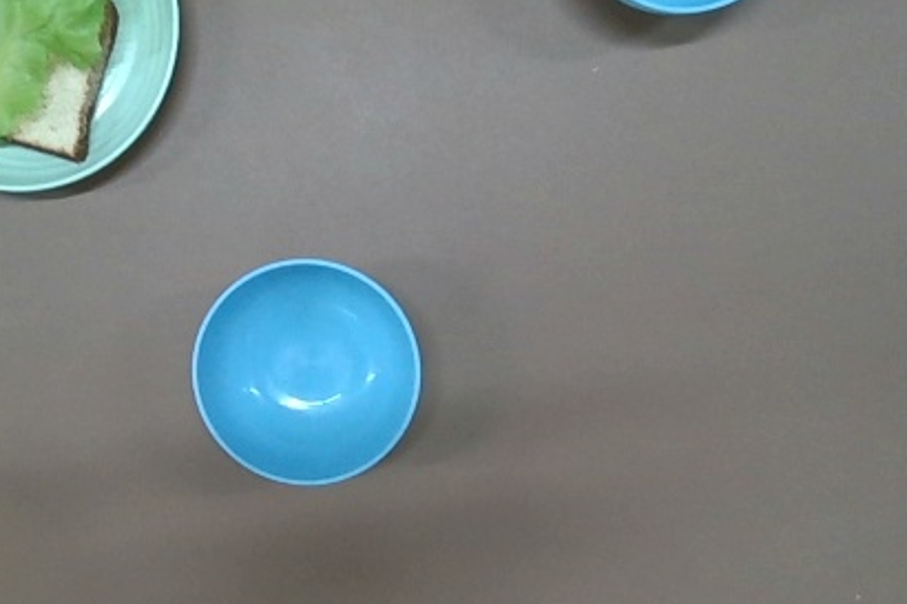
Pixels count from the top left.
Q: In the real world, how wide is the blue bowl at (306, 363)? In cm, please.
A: 13.7 centimetres
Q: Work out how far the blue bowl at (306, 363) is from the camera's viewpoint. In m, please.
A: 0.552 metres
